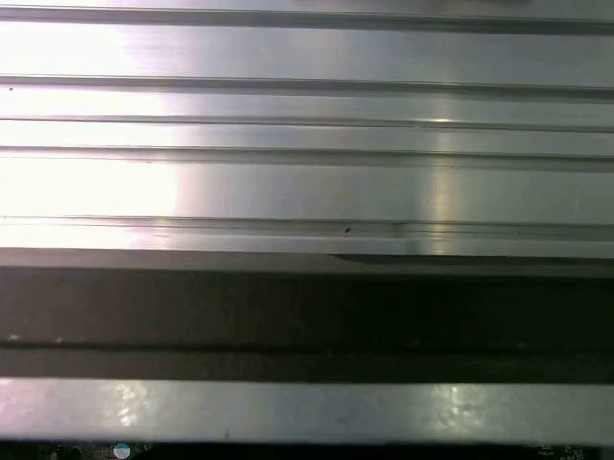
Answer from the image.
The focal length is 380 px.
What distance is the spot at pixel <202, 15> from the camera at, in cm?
21.6 centimetres
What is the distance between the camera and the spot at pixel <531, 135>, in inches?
8.6 inches
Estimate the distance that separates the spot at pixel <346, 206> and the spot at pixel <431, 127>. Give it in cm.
6.7 centimetres
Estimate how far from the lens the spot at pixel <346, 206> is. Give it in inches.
8.8 inches
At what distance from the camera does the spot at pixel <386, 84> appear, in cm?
21.9 centimetres
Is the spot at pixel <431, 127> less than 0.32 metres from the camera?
yep
